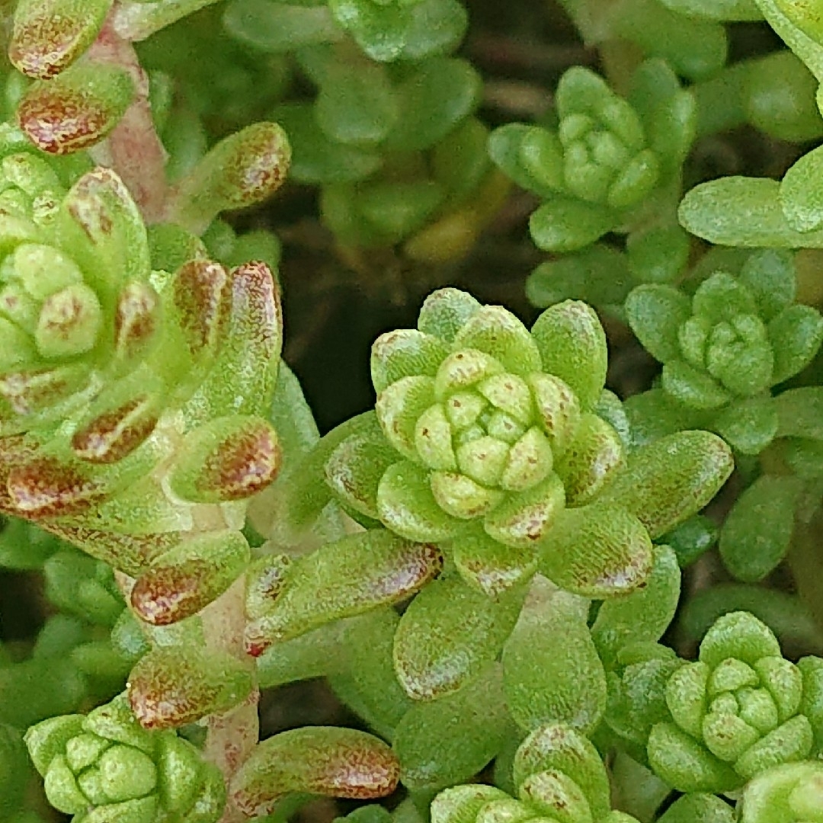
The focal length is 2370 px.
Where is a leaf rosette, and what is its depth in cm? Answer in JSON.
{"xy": [479, 500], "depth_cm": 9.4}
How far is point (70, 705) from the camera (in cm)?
11.4
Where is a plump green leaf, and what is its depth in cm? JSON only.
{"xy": [315, 767], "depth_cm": 10.2}
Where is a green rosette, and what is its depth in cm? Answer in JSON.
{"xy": [600, 155], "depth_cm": 11.6}
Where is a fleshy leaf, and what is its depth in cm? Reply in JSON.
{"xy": [344, 584], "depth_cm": 9.8}
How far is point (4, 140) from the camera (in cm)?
10.9
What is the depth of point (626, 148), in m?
0.117
